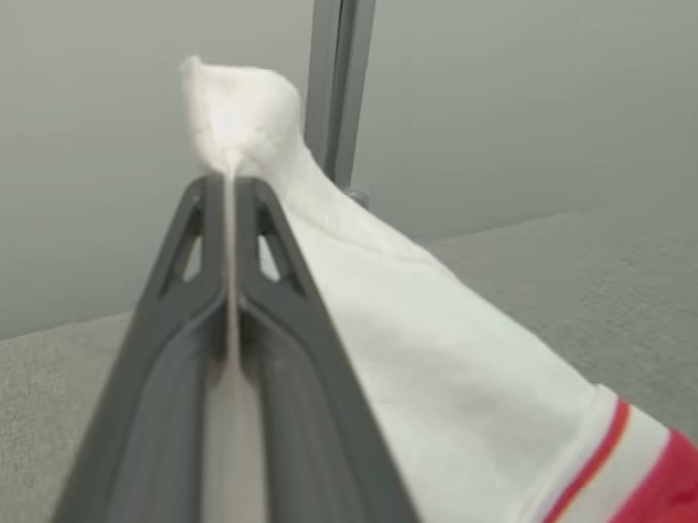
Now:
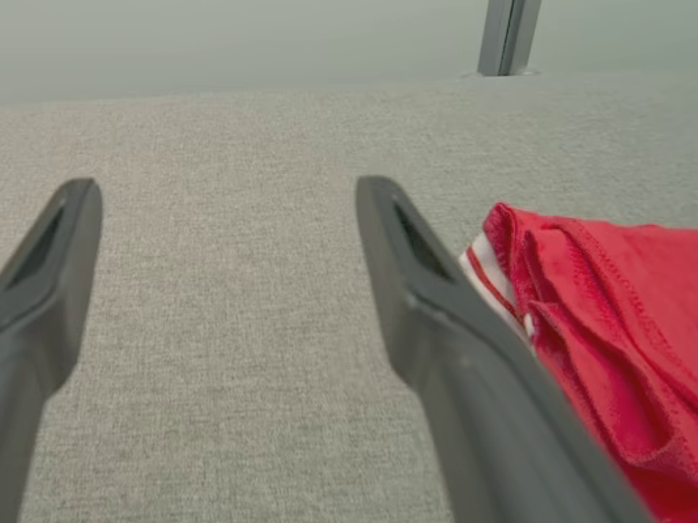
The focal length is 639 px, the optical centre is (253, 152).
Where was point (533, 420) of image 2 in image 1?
on the gripper
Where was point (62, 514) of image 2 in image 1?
out of view
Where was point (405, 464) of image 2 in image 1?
out of view
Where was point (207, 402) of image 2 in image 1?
out of view
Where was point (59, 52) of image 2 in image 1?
out of view
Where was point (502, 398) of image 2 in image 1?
on the gripper
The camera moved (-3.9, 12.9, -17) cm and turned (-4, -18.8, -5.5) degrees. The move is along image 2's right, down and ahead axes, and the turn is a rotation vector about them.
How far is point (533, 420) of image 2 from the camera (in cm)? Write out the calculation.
Match in image 1: it moves with the camera, so can't triangulate
Estimated depth: about 6.4 cm
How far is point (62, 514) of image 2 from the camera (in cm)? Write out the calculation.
Match in image 1: out of view, so can't triangulate
Estimated depth: about 20.3 cm
